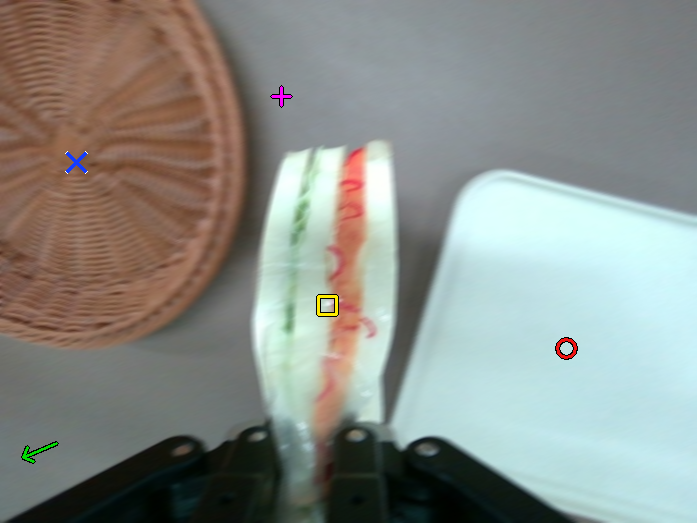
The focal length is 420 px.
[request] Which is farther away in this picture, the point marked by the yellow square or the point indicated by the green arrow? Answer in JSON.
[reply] {"estimate": "point indicated by the green arrow"}
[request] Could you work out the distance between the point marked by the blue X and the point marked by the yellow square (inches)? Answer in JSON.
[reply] {"estimate_in": 11.3}
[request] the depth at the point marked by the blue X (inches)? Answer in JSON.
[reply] {"estimate_in": 12.6}
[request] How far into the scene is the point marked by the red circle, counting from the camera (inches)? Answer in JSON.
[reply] {"estimate_in": 13.3}
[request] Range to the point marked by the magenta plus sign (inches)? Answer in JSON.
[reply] {"estimate_in": 12.2}
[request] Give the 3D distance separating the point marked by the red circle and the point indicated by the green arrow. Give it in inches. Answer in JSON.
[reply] {"estimate_in": 20.4}
